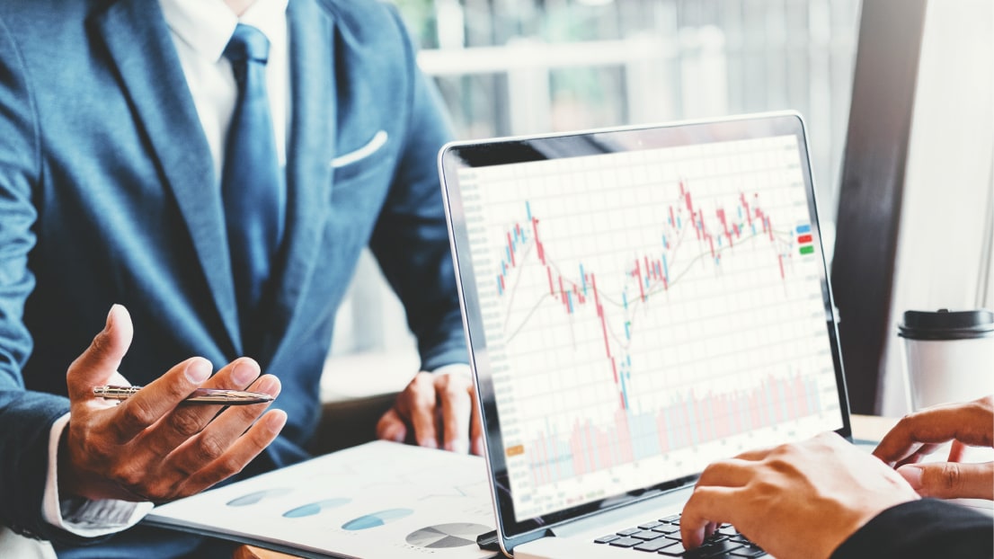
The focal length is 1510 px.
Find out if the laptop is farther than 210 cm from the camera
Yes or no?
no
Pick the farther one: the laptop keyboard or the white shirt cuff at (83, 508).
the white shirt cuff
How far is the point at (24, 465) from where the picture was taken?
around 103.2 cm
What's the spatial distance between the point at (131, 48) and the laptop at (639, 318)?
around 55.3 cm
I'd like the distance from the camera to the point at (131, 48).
around 127.4 cm
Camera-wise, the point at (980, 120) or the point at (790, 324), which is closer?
the point at (790, 324)
